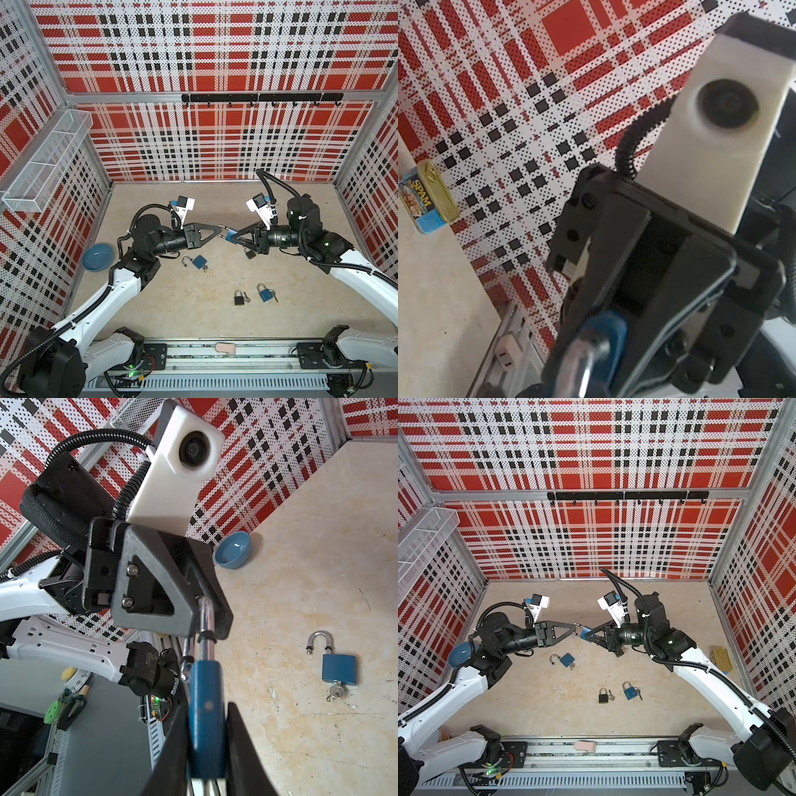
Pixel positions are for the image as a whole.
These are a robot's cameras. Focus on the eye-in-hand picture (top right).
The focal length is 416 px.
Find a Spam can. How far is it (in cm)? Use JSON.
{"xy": [426, 194], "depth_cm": 63.1}
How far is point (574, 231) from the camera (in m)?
0.216
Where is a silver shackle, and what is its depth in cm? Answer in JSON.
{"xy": [572, 381], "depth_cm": 8.6}
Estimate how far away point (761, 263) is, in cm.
18.4
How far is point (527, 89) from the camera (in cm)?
73.4
